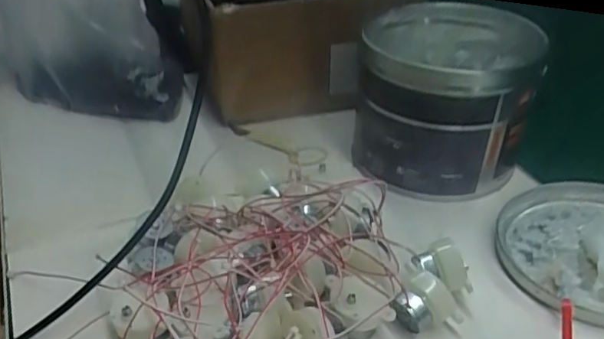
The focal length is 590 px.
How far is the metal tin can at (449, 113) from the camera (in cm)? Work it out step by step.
Edge pixels: (447, 1), (447, 201)
Actual span ≈ 15.8 cm
Apparent span = 201 - 1 = 200 px
Depth = focal length * actual span / apparent span = 590 * 15.8 / 200 = 46.6 cm
